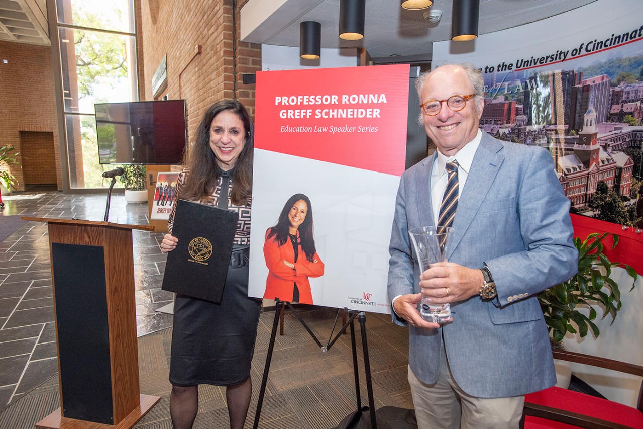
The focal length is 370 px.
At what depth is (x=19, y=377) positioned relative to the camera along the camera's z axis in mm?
2518

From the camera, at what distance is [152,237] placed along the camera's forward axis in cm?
681

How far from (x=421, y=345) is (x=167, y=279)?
1.06 metres

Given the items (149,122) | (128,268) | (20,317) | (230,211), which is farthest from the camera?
(149,122)

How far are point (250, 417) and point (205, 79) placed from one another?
418cm

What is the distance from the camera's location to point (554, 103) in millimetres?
2773

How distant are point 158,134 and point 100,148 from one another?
141 cm

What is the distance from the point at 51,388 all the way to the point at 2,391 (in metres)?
0.28

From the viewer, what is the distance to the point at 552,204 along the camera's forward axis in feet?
3.36

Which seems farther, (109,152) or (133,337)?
(109,152)

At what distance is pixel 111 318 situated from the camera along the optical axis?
188 centimetres

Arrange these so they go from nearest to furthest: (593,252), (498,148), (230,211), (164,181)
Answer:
(498,148) < (230,211) < (593,252) < (164,181)

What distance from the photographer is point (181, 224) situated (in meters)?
1.57

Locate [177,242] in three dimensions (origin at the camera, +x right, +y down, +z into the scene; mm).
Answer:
(-611, 120, 1591)

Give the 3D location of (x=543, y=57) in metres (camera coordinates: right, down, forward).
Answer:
(1.72, -1.22, 2.90)

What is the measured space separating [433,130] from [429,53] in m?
3.83

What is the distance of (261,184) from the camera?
161cm

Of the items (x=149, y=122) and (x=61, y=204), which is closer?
(x=149, y=122)

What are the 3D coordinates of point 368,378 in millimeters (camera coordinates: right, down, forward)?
(192, 664, 1513)

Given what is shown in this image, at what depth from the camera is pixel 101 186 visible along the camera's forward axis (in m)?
13.3

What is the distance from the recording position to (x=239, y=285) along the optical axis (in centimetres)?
166

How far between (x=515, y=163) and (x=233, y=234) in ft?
3.47

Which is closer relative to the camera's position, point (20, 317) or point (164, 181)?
point (20, 317)
